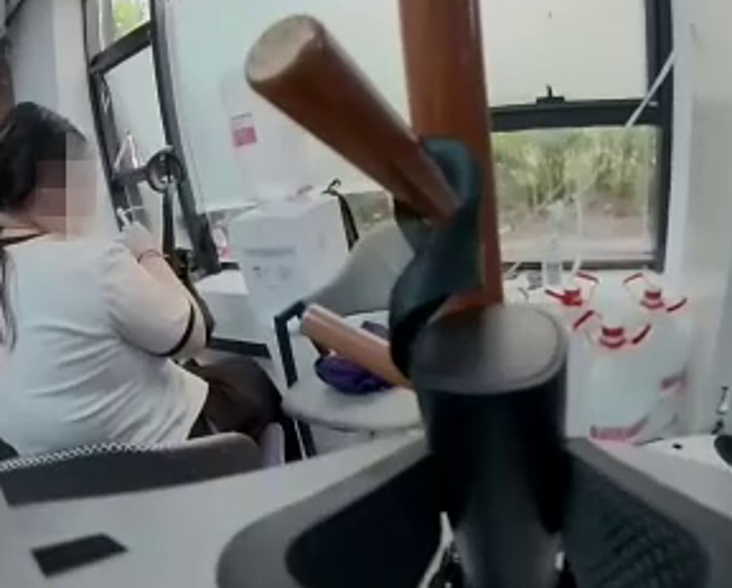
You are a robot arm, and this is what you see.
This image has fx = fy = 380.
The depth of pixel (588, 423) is 1.034 metres.
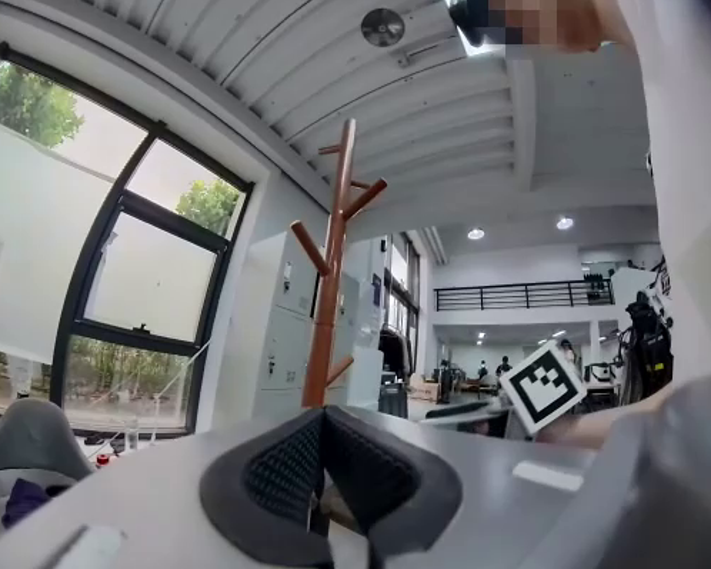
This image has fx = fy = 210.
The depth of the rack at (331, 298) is 0.328 metres.
